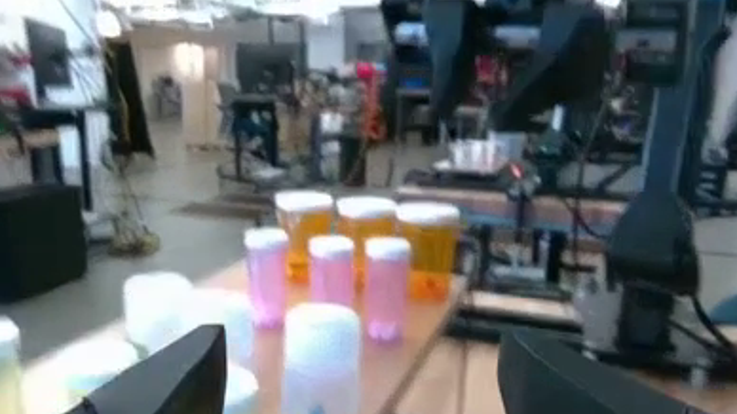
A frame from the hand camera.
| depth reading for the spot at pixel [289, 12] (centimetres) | 488 |
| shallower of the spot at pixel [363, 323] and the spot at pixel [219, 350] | spot at pixel [219, 350] |
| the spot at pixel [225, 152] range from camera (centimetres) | 553 |
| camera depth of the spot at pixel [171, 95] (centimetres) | 522 |
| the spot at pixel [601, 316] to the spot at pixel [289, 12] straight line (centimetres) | 453 |
